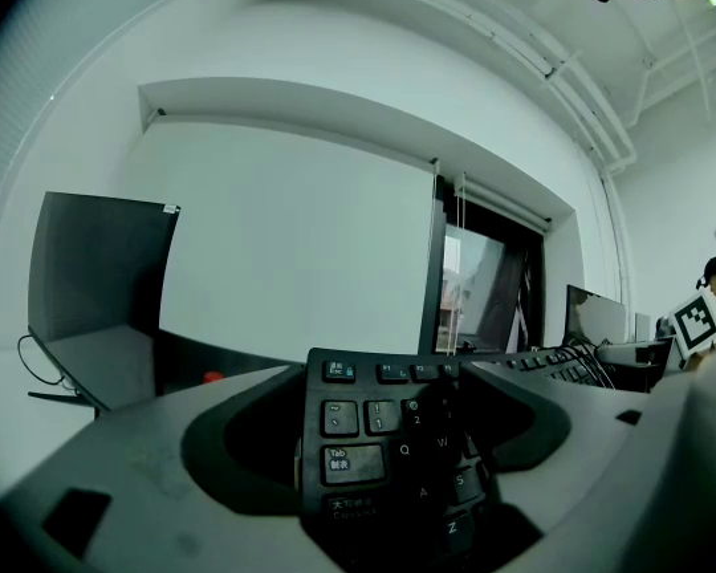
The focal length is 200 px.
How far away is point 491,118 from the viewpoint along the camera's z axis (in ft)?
1.945

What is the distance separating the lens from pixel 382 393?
94 mm

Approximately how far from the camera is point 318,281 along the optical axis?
0.568 meters

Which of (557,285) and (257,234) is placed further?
(557,285)

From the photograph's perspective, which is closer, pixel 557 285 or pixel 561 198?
pixel 561 198

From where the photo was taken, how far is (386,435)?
0.077 metres

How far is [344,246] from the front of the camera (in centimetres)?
58.8

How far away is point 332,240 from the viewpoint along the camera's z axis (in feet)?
1.912

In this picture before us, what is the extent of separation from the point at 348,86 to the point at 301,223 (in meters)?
0.481

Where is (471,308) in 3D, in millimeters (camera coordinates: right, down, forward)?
(560, 118, 902)

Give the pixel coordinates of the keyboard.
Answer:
(354, 462)

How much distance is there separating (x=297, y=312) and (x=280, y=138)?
58.6 cm

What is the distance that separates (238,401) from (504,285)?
1259 mm

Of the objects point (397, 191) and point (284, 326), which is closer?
point (284, 326)

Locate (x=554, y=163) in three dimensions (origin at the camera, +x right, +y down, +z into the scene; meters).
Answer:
(1.075, -0.667, 0.673)

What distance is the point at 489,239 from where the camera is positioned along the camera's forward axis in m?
0.938

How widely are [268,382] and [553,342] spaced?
1.294 metres

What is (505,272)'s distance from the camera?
0.971 m
